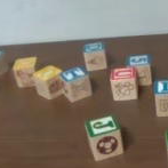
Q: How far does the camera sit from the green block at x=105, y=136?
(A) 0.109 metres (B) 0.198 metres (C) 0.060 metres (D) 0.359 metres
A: D
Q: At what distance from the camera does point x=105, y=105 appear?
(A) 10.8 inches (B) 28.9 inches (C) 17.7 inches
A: C
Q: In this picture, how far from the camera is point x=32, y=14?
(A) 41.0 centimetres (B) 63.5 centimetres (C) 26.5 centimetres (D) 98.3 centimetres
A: B
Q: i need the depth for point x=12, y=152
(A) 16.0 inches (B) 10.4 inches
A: A
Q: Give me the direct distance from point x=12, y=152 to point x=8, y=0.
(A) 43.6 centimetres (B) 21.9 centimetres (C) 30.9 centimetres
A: C
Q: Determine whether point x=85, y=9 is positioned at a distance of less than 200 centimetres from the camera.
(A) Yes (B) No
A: A
